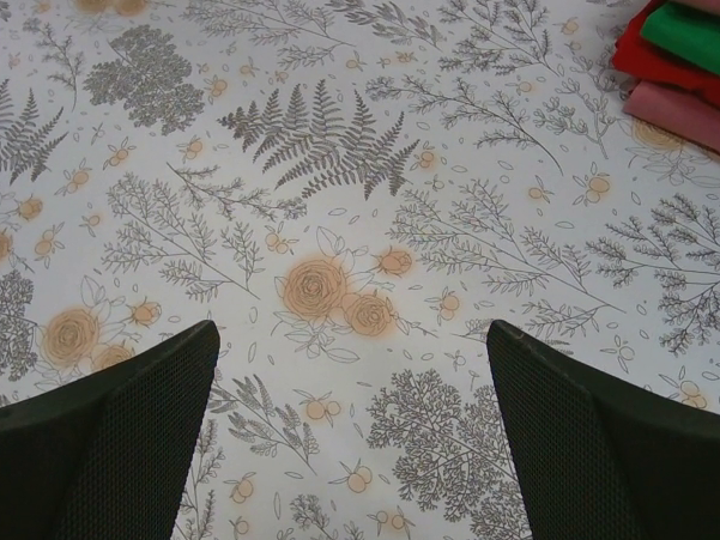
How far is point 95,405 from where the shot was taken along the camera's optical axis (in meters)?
0.082

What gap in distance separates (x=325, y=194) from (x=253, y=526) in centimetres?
21.5

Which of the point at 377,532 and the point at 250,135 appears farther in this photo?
the point at 250,135

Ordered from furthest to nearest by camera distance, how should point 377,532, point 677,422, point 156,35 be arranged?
point 156,35 → point 377,532 → point 677,422

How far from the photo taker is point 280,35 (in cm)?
39.4

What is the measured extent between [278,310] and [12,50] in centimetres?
36.5

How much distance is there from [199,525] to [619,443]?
0.866 ft

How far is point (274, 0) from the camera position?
1.342 ft

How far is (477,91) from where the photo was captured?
13.88 inches

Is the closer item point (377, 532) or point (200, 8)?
point (377, 532)

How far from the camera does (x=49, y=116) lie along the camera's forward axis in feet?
1.277

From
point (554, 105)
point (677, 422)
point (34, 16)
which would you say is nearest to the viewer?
point (677, 422)

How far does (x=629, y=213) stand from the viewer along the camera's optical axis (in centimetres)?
30.6

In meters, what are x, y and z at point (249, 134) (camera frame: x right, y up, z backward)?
(-0.085, 0.104, -0.361)

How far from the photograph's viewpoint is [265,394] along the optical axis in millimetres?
290

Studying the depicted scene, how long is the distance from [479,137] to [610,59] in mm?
119

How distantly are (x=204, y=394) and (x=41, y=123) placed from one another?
0.373 meters

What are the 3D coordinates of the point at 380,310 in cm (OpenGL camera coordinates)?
(1.3, -2.6, -30.1)

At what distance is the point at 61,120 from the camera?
387mm

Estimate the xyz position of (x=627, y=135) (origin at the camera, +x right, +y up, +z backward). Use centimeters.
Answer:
(18.6, 9.3, -32.6)

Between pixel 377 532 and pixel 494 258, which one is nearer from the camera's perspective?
pixel 377 532

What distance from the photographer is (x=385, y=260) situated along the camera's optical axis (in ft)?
1.026

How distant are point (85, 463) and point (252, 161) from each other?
300 mm
